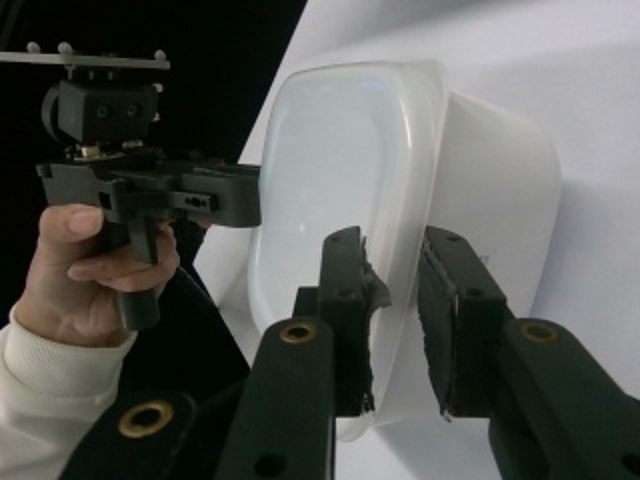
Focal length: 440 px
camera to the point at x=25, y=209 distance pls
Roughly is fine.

Estimated at 40 inches.

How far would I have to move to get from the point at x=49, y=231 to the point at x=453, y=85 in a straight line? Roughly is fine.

Best guess: 9 inches.

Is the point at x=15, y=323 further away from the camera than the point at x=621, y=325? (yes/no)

yes

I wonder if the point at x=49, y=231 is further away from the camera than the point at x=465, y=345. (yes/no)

yes

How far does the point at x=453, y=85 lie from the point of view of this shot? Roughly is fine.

Estimated at 9 inches.

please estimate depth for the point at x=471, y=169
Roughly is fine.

Somewhere near 5 inches.

